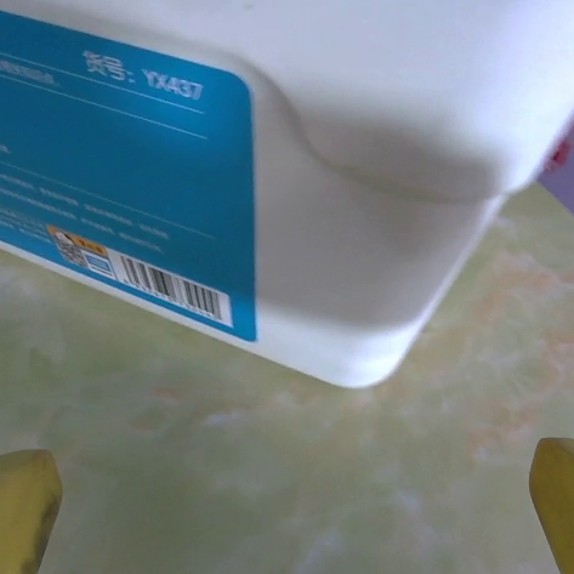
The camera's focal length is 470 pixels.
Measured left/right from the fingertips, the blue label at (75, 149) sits 0.058 m left.
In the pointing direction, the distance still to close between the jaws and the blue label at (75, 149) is 0.061 m.
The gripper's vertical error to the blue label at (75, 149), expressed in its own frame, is 0.052 m up.
